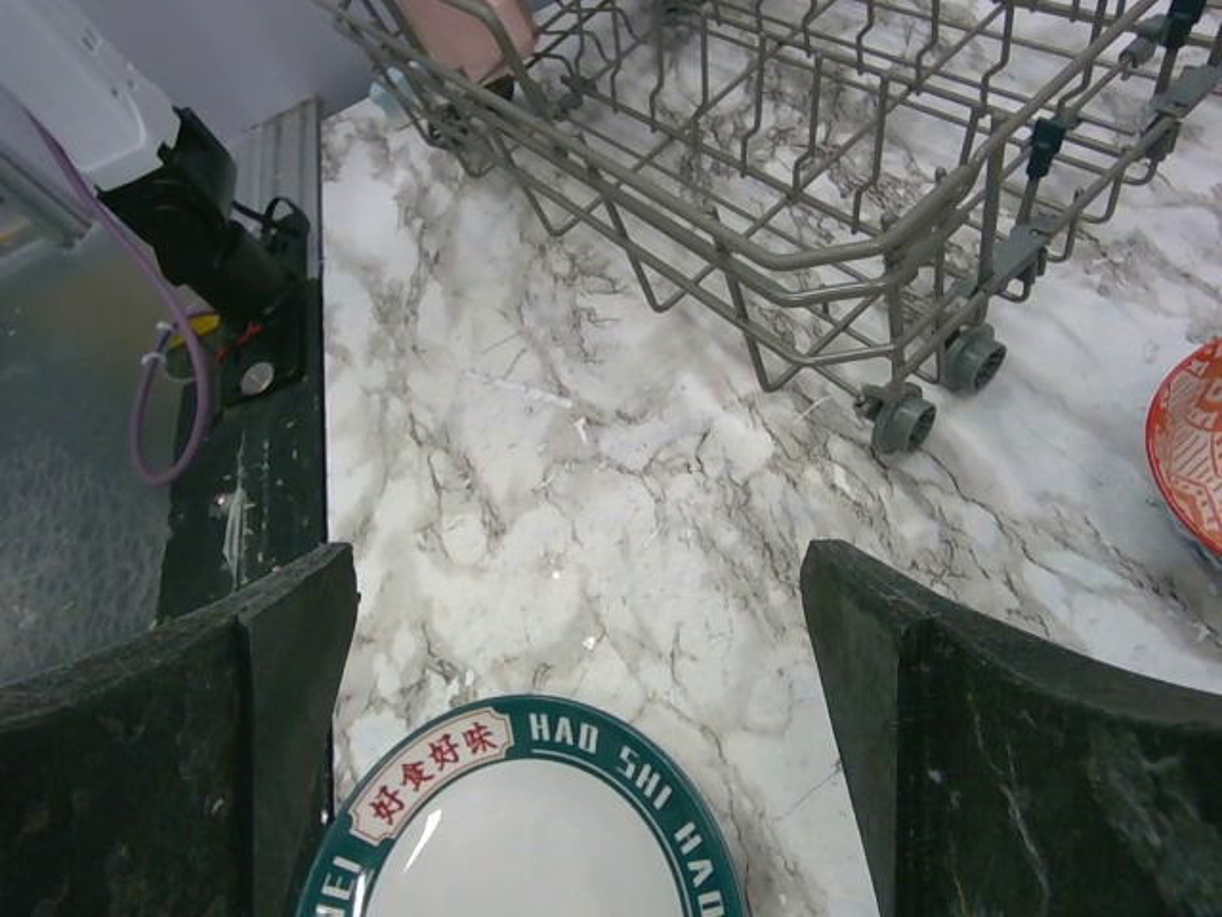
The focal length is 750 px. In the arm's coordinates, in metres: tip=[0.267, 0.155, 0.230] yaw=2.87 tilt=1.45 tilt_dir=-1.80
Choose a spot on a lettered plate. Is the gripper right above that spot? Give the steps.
Lettered plate: at (524, 807)
Where the gripper would land: (751, 757)
Offset right in the picture ≈ -0.102 m
Offset up in the picture ≈ -0.016 m
Picture right, in the arm's axes = (cos(yaw), sin(yaw)) = (cos(2.87), sin(2.87)) = (-0.963, 0.268)
Picture up, in the arm's axes = (-sin(yaw), cos(yaw)) = (-0.268, -0.963)
Move = offset right · picture right + offset up · picture up = -0.102 · (-0.963, 0.268) + (-0.016) · (-0.268, -0.963) = (0.103, -0.012) m
Target = tip + move = (0.267, 0.155) + (0.103, -0.012) = (0.370, 0.143) m
Distance to move = √(0.103² + (-0.012)²) = 0.104 m
Lined up (within 0.02 m)? 0.104 ≥ 0.02, so no
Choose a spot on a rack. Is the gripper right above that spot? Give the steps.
Rack: at (842, 172)
Where the gripper would land: (751, 757)
Offset right in the picture ≈ 0.100 m
Offset up in the picture ≈ 0.342 m
Picture right, in the arm's axes = (cos(yaw), sin(yaw)) = (cos(2.87), sin(2.87)) = (-0.963, 0.268)
Picture up, in the arm's axes = (-sin(yaw), cos(yaw)) = (-0.268, -0.963)
Move = offset right · picture right + offset up · picture up = 0.100 · (-0.963, 0.268) + 0.342 · (-0.268, -0.963) = (-0.188, -0.303) m
Target = tip + move = (0.267, 0.155) + (-0.188, -0.303) = (0.079, -0.148) m
Distance to move = √((-0.188)² + (-0.303)²) = 0.357 m
Lined up (within 0.02 m)? 0.357 ≥ 0.02, so no
